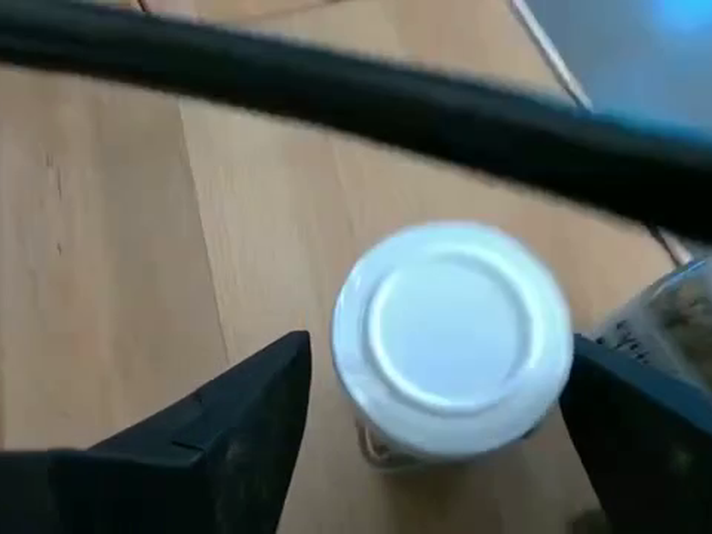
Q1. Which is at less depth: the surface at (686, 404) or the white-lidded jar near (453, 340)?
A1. The surface at (686, 404)

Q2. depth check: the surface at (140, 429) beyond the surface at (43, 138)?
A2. No

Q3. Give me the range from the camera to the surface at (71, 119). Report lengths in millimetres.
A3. 314 millimeters

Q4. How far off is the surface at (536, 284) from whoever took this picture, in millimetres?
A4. 90 millimeters

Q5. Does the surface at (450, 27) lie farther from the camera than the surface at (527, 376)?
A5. Yes

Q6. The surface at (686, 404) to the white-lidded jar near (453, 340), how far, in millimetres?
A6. 37 millimeters

